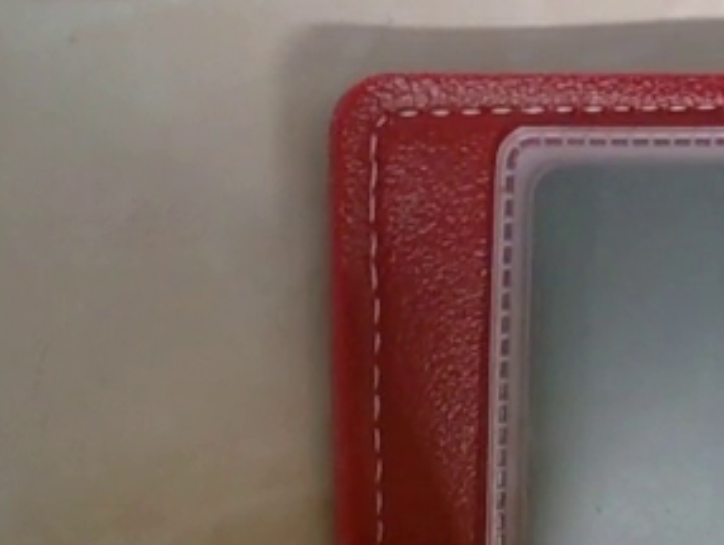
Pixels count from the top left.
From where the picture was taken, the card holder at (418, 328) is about 8.9 cm away.
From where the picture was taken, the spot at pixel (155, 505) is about 8.8 cm away.
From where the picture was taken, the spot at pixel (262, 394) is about 9.0 cm away.
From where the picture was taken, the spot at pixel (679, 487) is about 9.9 cm away.
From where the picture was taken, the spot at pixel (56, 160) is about 8.1 cm away.
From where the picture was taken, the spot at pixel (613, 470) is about 9.6 cm away.
